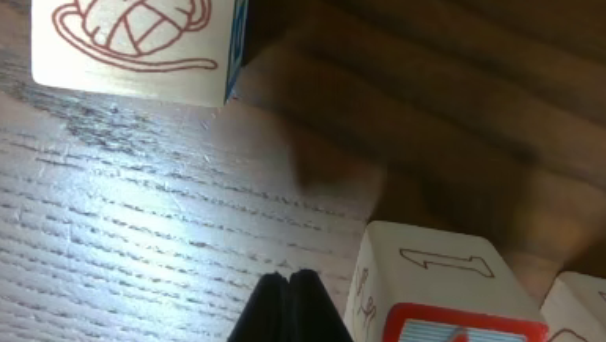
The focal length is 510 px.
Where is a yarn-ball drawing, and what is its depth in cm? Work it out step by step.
Location: (140, 5)
Opposite edges: (73, 2), (210, 2)
Span in the image = 210 - 73 = 137 px
Real span ≈ 2.0 cm
Depth = focal length × real span / span in the image = 510 × 2.0 / 137 = 7.4 cm
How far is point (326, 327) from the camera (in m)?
0.071
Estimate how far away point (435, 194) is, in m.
0.115
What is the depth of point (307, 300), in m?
0.080
